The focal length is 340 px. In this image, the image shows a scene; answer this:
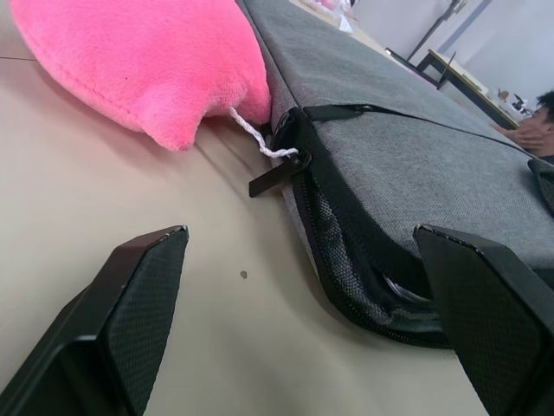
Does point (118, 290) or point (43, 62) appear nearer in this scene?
point (118, 290)

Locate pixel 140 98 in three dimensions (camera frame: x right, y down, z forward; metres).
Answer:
(-0.050, -0.040, 0.123)

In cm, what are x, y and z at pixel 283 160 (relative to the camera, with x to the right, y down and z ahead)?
(0.2, -2.1, 15.1)

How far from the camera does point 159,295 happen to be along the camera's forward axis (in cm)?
7.8

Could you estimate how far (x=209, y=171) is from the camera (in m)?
0.161

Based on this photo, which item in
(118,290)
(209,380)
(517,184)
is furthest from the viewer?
(517,184)

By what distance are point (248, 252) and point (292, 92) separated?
0.089 metres

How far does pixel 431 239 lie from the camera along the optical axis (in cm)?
9.3

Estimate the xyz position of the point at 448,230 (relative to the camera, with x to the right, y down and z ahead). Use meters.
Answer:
(0.045, 0.006, 0.090)

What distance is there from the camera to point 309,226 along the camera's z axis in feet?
0.426

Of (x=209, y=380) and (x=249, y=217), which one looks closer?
(x=209, y=380)

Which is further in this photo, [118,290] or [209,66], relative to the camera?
[209,66]

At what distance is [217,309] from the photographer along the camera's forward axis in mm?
114

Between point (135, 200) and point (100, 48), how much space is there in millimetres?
55

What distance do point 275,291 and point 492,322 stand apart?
7.9cm

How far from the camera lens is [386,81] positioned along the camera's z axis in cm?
25.3

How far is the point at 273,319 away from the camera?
0.122 m

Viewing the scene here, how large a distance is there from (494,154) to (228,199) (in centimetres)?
20.0

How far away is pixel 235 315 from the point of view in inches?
4.56

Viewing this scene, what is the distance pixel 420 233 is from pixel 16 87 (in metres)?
0.158

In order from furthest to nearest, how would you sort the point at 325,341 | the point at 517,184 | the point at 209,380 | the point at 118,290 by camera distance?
the point at 517,184
the point at 325,341
the point at 209,380
the point at 118,290

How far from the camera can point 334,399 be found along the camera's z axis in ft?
0.369

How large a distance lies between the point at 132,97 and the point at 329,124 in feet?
0.278
